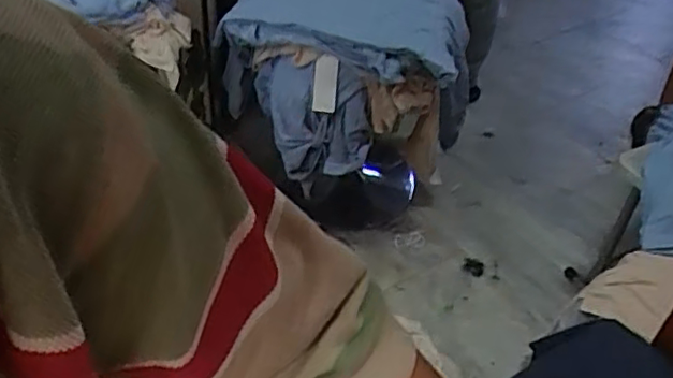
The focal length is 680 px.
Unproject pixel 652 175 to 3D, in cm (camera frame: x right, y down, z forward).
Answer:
(64.2, -2.8, 140.8)

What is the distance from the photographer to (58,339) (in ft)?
0.550

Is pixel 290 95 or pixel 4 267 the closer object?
pixel 4 267

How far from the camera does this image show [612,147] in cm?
215.1

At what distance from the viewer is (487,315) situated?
62.29 inches

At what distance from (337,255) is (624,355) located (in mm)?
277

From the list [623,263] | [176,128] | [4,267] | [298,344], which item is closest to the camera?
[4,267]

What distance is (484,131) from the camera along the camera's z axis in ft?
7.116

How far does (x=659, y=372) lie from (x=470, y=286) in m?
1.206

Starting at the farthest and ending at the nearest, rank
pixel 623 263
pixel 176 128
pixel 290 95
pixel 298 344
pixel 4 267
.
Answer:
pixel 290 95 → pixel 623 263 → pixel 298 344 → pixel 176 128 → pixel 4 267

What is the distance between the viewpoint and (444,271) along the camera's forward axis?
1.652 m

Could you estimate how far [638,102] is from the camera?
7.172ft

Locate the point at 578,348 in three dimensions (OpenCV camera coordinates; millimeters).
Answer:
(164, 108, 474)

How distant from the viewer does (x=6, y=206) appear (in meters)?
0.143

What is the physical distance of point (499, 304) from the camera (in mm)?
1621

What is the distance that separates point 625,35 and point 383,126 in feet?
4.893

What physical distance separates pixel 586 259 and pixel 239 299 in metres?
1.704

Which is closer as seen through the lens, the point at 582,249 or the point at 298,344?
the point at 298,344

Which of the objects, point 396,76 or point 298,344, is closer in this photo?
point 298,344

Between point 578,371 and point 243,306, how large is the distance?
0.962 feet

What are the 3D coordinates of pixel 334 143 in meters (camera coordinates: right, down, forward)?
(-0.005, -0.096, 1.422)

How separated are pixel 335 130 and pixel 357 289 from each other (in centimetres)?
112.1

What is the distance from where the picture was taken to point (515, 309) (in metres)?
1.605
